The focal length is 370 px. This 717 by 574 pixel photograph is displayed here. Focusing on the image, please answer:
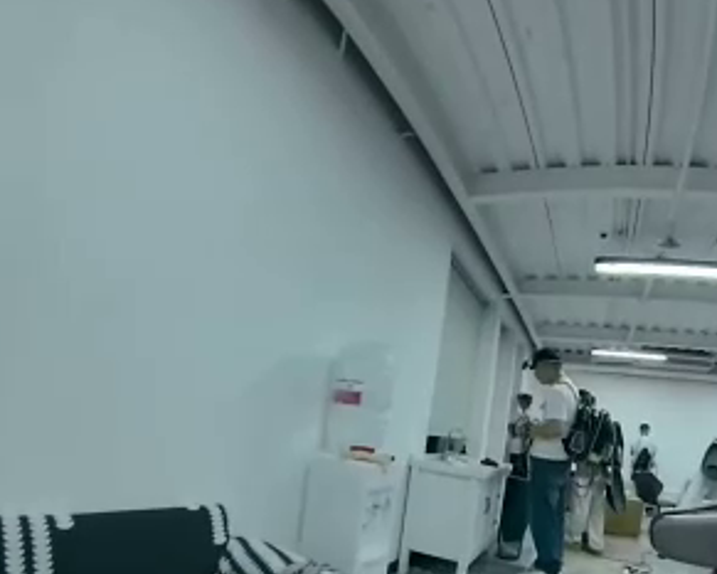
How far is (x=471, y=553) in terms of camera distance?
1856 millimetres

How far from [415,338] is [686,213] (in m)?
2.45

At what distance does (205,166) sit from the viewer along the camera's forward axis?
1.29 m

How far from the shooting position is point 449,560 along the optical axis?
1876 mm

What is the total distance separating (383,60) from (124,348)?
69.71 inches

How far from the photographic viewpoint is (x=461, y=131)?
8.307 feet

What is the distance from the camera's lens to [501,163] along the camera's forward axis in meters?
2.70

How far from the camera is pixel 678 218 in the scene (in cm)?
245.7

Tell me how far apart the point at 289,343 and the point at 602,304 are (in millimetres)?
3897

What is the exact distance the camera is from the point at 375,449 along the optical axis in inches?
57.77

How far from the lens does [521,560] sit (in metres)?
2.24

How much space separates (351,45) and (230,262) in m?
1.46

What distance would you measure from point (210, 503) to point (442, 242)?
93.39 inches

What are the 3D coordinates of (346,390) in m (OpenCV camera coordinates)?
(-0.059, 0.424, 1.520)

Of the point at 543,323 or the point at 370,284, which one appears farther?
the point at 543,323

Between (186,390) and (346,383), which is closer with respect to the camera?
(186,390)

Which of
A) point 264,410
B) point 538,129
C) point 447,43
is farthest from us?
point 538,129

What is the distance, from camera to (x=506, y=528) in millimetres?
2564

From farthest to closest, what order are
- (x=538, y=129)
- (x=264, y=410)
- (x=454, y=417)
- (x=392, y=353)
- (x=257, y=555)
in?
(x=454, y=417) > (x=538, y=129) > (x=392, y=353) > (x=264, y=410) > (x=257, y=555)

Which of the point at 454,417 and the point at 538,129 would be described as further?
the point at 454,417

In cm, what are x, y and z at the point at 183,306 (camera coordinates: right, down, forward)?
(-55.2, 4.5, 117.7)

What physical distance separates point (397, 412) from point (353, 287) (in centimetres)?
83.6

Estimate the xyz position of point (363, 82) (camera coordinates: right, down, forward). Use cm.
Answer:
(-0.2, -115.9, 211.2)
